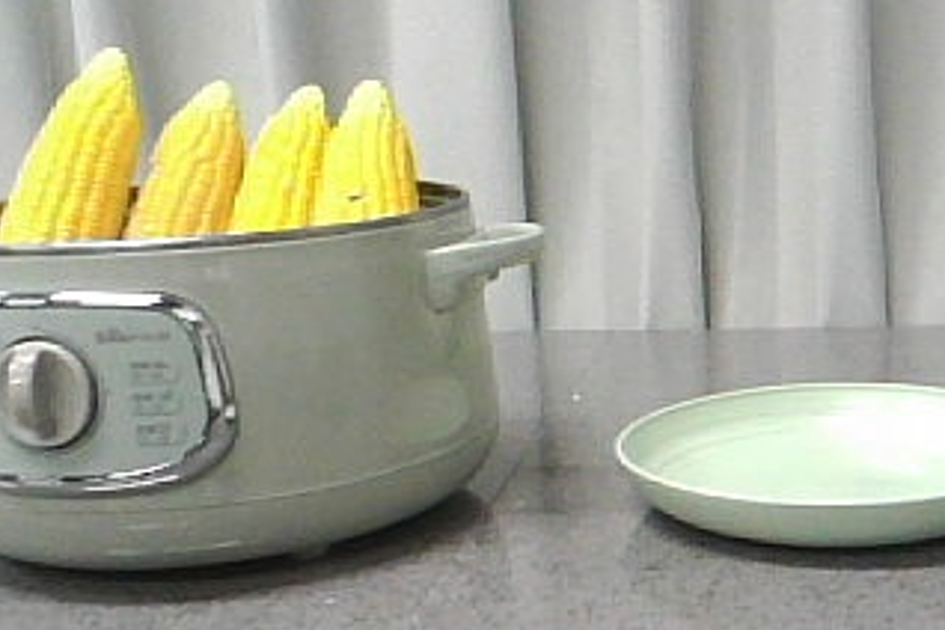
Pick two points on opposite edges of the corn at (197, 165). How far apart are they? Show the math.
Actual span ~ 4.1 cm
Edge pixels: (153, 153), (241, 178)
Apparent span = sqrt((241 - 153)**2 + (178 - 153)**2) = 91 px
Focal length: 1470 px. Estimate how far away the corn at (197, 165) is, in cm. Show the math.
Distance from the camera = focal length * actual span / apparent span = 1470 * 4.1 / 91 = 66.2 cm
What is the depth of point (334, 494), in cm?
56.7
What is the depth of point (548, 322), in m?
1.07
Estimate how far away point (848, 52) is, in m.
0.99
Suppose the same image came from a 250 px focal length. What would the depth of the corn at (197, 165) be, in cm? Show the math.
Distance from the camera = focal length * actual span / apparent span = 250 * 4.1 / 91 = 11.3 cm
